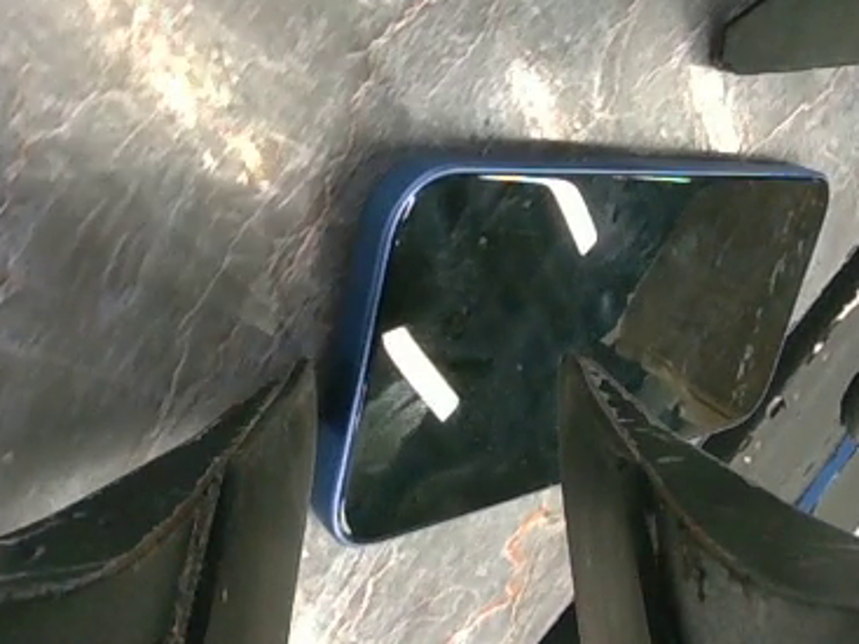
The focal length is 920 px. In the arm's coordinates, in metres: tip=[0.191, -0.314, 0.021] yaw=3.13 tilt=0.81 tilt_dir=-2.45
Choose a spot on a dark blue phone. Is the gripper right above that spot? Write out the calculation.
Dark blue phone: at (499, 265)
Going straight down, the gripper lands at: (412, 367)
Offset right in the image ≈ 0.019 m
Offset up in the image ≈ 0.013 m
Image right, in the arm's axes = (cos(yaw), sin(yaw)) = (cos(3.13), sin(3.13)) = (-1.000, 0.012)
Image up, in the arm's axes = (-sin(yaw), cos(yaw)) = (-0.012, -1.000)
Move = offset right × image right + offset up × image up = 0.019 × (-1.000, 0.012) + 0.013 × (-0.012, -1.000) = (-0.019, -0.013) m
Goal = tip + move = (0.191, -0.314) + (-0.019, -0.013) = (0.172, -0.327) m
Length of the move = √((-0.019)² + (-0.013)²) = 0.023 m
Lined up (within 0.02 m)? 0.023 ≥ 0.02, so no
